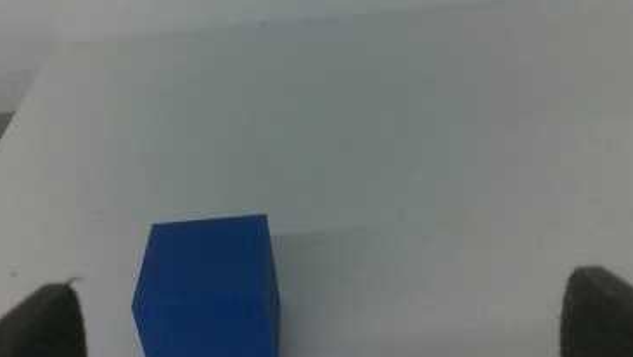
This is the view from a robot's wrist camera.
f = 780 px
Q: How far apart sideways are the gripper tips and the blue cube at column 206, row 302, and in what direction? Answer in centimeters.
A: Left by 3.7 cm.
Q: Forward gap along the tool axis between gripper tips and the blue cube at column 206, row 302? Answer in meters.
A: Approximately 0.146 m.
